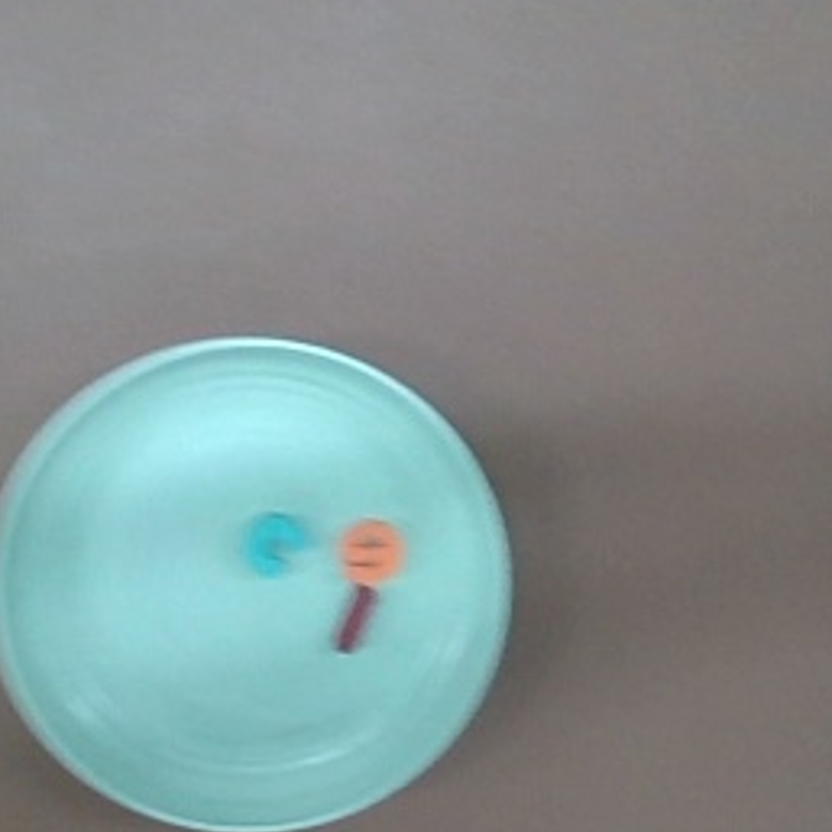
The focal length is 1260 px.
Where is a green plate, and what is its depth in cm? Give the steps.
Position in the image: (166, 584)
Edge pixels: (247, 341), (247, 830)
Size in pixels = 830 - 341 = 489 px
Physical size ~ 19.5 cm
Distance = focal length * physical size / size in pixels = 1260 * 19.5 / 489 = 50.2 cm
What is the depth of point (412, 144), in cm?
47.5
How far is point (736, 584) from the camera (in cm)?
52.7
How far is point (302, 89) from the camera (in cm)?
46.6
